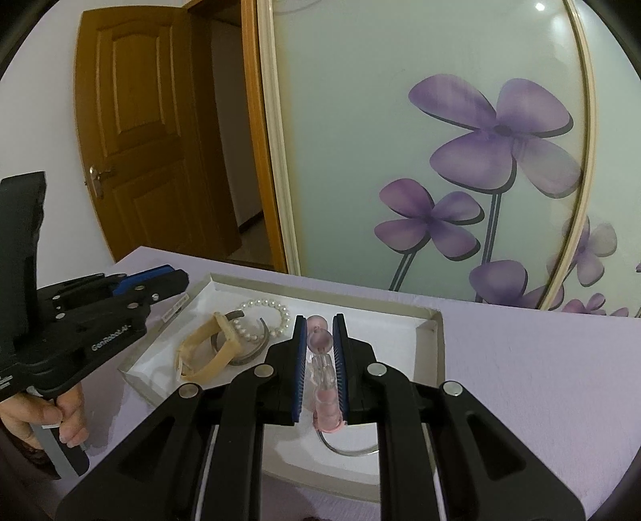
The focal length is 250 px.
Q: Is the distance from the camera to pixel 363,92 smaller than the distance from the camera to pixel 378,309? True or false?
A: False
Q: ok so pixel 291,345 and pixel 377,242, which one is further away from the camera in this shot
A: Pixel 377,242
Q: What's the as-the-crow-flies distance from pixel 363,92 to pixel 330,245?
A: Roughly 420 mm
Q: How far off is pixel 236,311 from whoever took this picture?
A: Roughly 276 mm
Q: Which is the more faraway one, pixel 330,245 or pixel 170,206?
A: Pixel 170,206
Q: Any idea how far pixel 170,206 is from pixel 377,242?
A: Roughly 1263 mm
